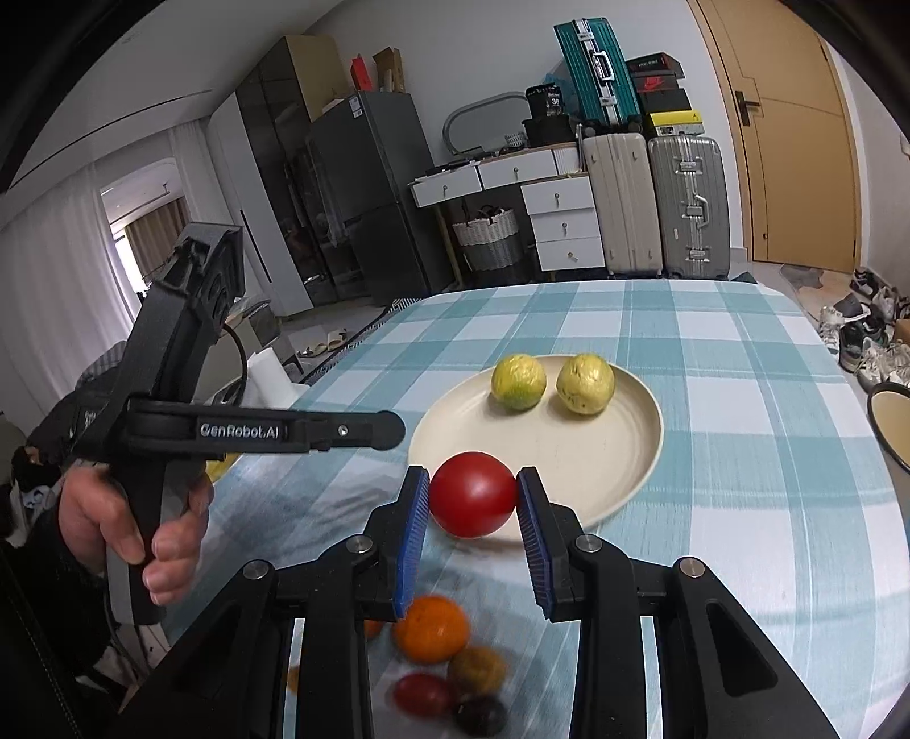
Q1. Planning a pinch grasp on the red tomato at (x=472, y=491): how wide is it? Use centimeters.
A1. My estimate is 3.0 cm.

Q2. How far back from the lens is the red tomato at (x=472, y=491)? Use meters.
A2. The camera is 0.108 m from the red tomato at (x=472, y=491).

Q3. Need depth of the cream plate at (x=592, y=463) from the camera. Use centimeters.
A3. Estimated at 24.2 cm.

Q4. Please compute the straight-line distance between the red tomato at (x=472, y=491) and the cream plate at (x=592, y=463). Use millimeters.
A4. That's roughly 161 mm.

